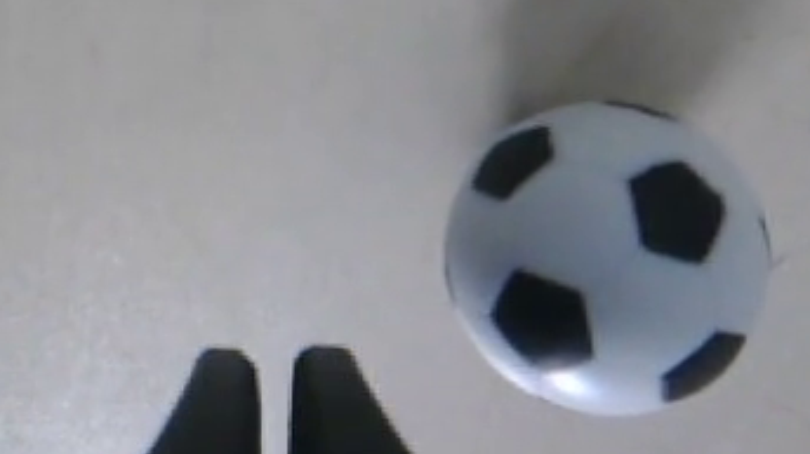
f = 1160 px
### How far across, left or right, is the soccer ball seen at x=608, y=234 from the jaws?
Looks like 0.034 m right.

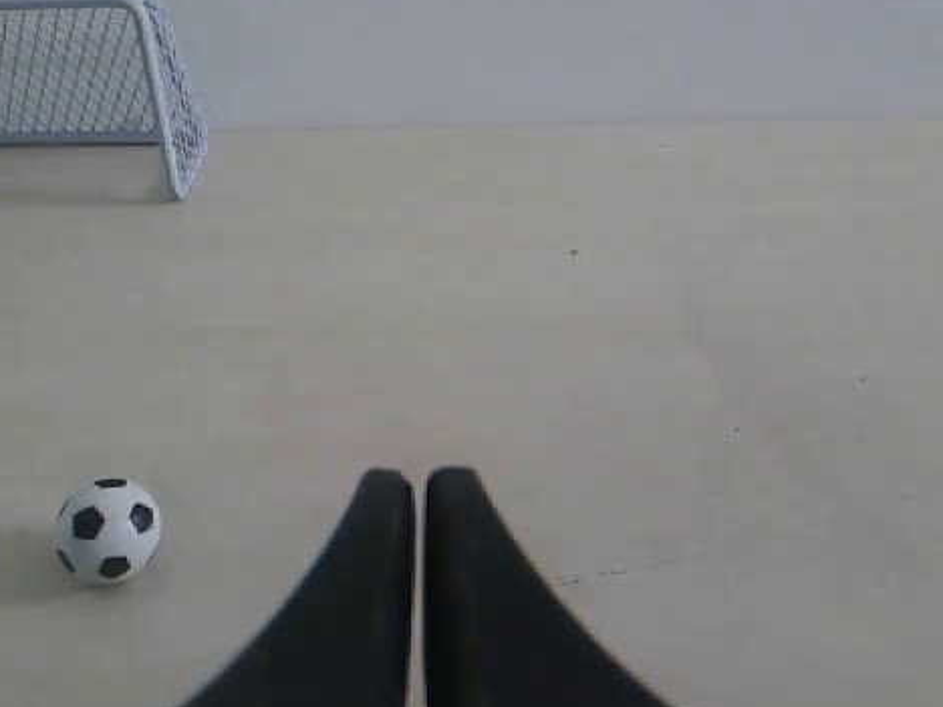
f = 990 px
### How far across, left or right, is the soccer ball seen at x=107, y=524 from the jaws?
Looks like 0.107 m left.

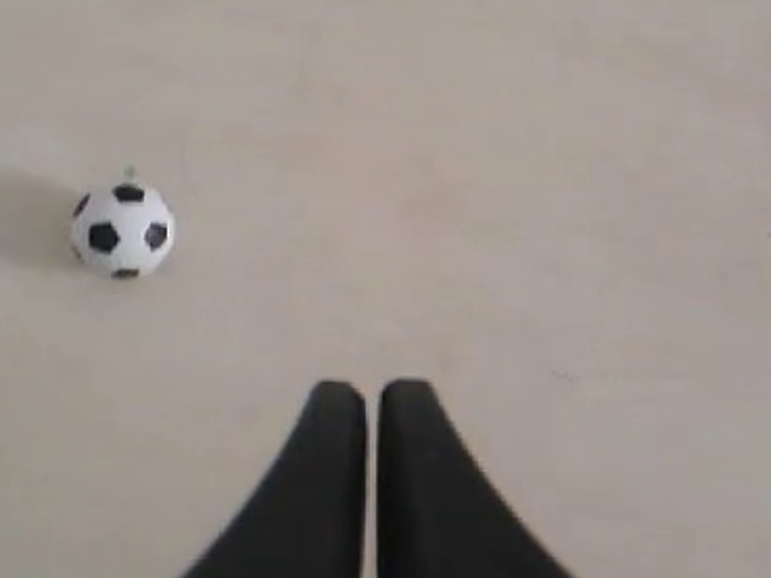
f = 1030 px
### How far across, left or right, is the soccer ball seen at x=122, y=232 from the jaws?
Looks like 0.086 m left.

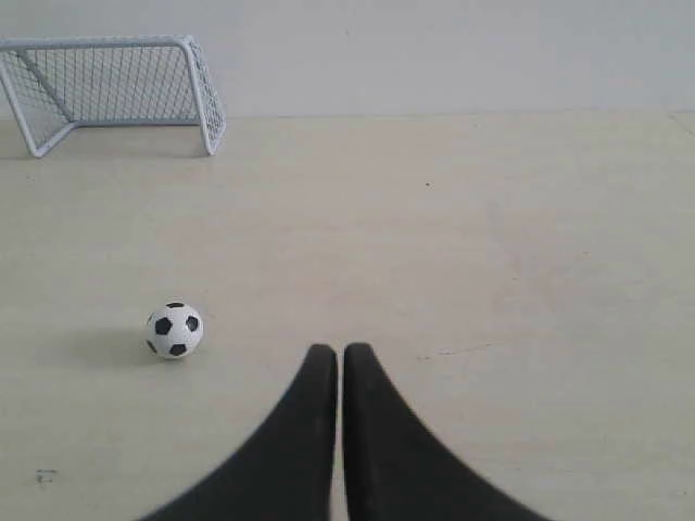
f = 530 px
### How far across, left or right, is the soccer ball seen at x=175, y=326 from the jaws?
Looks like 0.104 m left.

